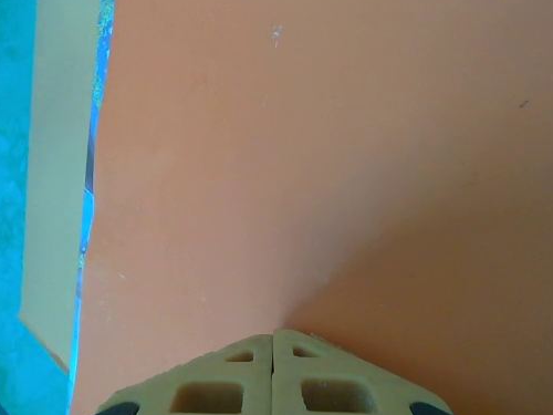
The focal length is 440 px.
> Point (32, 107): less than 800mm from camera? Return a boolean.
true
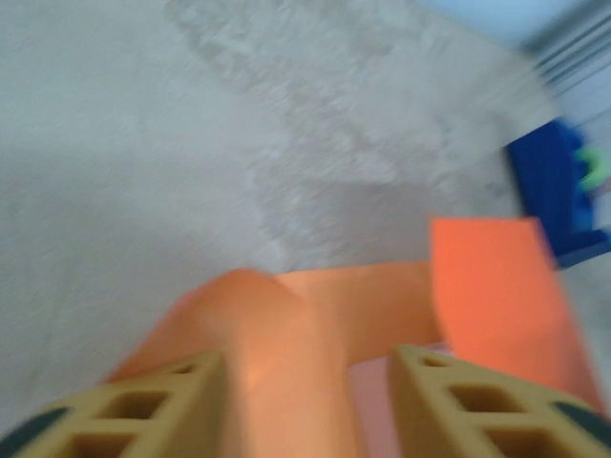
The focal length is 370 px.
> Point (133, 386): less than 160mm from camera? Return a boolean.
true
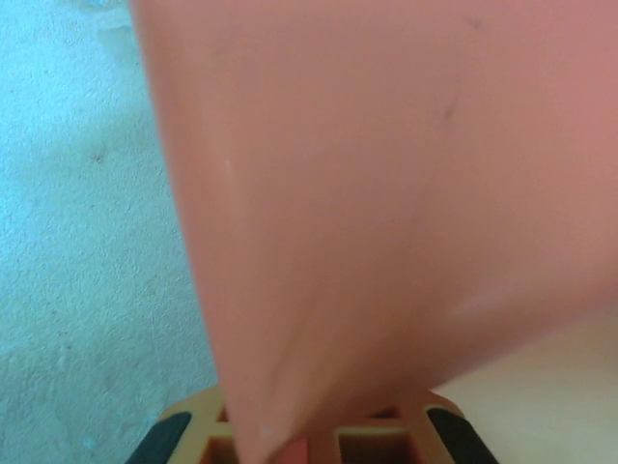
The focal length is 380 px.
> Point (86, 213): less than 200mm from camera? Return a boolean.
true
